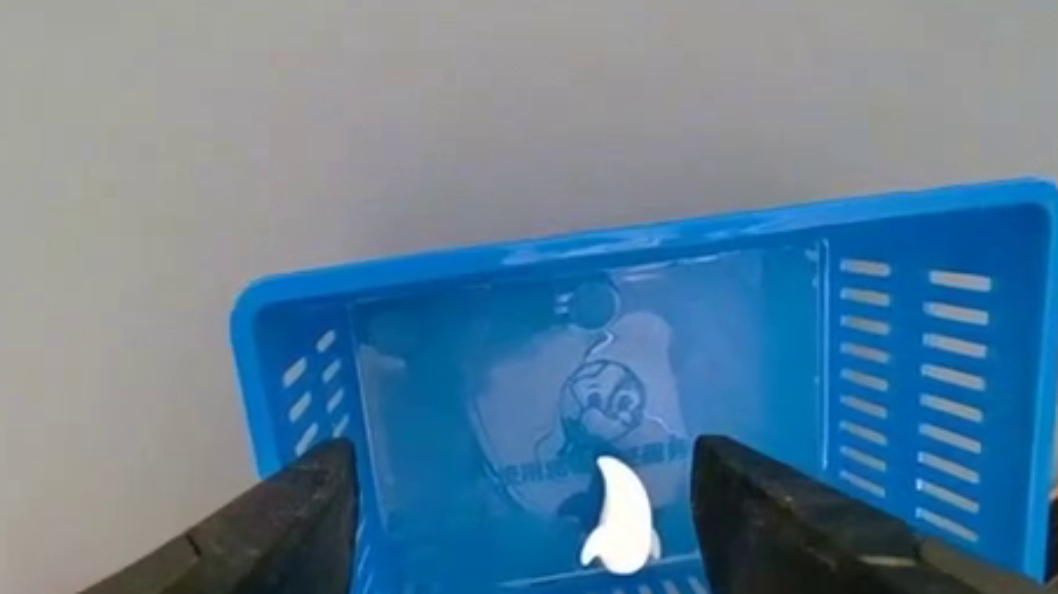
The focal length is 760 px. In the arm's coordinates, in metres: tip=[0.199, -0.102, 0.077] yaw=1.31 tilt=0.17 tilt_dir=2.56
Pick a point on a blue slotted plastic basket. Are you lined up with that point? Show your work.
Blue slotted plastic basket: pixel (925, 337)
Going straight down, the gripper lands at: (471, 366)
Gap right in the picture ≈ 0.100 m
Gap up in the picture ≈ 0.011 m
Picture right, in the arm's axes = (cos(yaw), sin(yaw)) = (cos(1.31), sin(1.31)) = (0.258, 0.966)
Picture up, in the arm's axes = (-sin(yaw), cos(yaw)) = (-0.966, 0.258)
Move = gap right · picture right + gap up · picture up = 0.100 · (0.258, 0.966) + 0.011 · (-0.966, 0.258) = (0.015, 0.099) m
New position = tip + move = (0.199, -0.102) + (0.015, 0.099) = (0.214, -0.003) m
Length of the move = √(0.015² + 0.099²) = 0.100 m
Lined up (within 0.02 m)? 0.100 ≥ 0.02, so no
